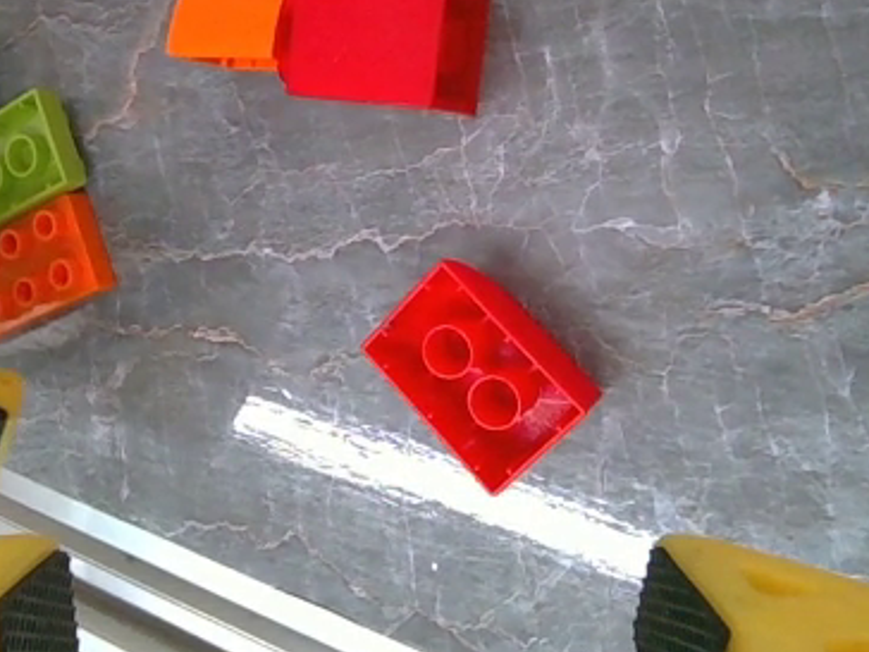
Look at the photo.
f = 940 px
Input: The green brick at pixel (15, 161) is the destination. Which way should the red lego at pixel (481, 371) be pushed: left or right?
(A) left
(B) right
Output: (A)
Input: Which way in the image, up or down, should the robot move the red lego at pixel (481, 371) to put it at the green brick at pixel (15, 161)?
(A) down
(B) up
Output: (B)
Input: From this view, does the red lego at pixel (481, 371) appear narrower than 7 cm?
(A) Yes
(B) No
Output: (A)
